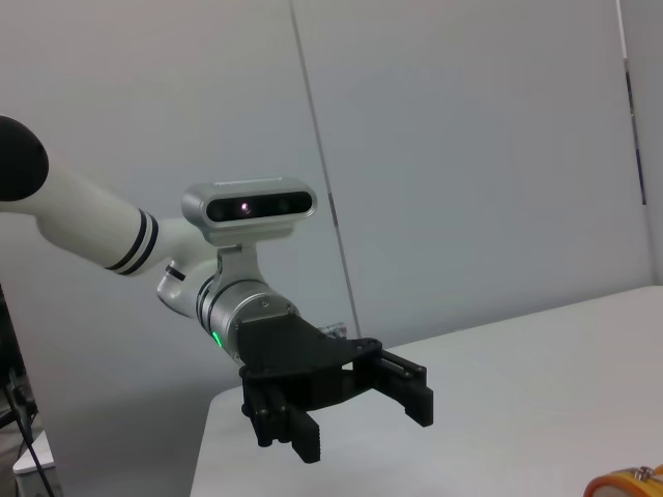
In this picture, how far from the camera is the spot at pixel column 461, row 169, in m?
approx. 0.81 metres

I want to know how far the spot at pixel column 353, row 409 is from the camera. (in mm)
approx. 661 millimetres

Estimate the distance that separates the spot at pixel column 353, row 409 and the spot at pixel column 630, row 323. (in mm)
approx. 340 millimetres

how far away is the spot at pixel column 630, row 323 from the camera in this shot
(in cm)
approx. 73 centimetres

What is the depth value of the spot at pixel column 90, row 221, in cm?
approx. 47 centimetres

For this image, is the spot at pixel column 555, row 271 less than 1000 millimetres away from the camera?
yes

